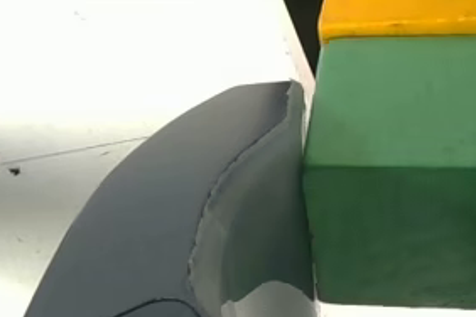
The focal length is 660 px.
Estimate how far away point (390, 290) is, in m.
0.118
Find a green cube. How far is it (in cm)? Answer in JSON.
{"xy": [421, 169], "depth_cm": 10.4}
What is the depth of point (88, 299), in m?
0.077
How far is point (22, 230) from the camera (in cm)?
33.9
